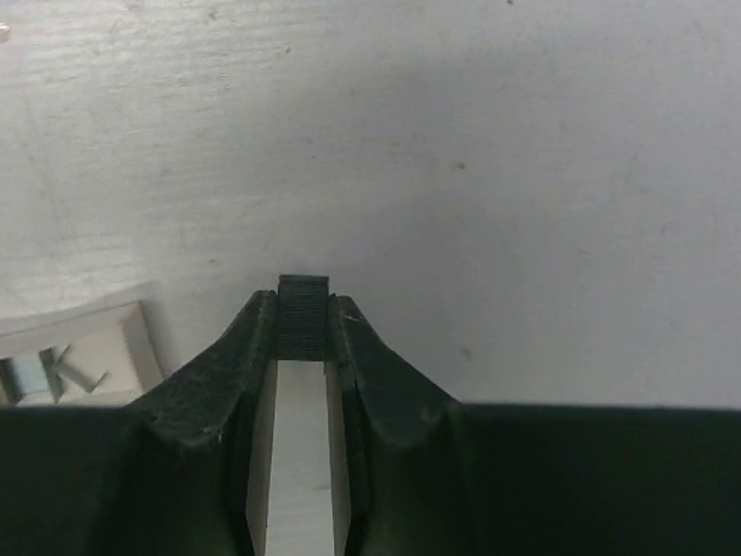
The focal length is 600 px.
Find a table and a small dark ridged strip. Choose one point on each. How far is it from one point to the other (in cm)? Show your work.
Table: at (468, 52), depth ≈ 14.8 cm
Small dark ridged strip: at (305, 296), depth ≈ 15.3 cm
Gap in the image plane ≈ 7.3 cm
Depth gap = 15.3 - 14.8 = 0.5 cm
Total distance = √(gap in the image plane² + depth gap²) = √(7.3² + 0.5²) = 7.3 cm
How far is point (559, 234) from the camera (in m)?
0.160
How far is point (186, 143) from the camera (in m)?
0.150
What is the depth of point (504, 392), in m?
0.171
